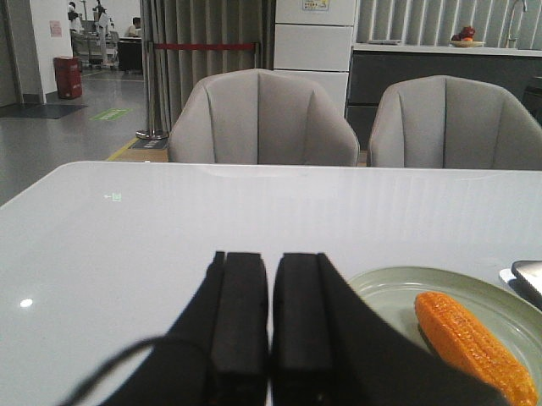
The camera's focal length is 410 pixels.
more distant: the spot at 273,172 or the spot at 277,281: spot at 273,172
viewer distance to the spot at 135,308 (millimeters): 418
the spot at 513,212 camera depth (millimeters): 677
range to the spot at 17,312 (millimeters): 406
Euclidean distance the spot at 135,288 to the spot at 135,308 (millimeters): 36
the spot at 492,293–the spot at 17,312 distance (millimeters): 469
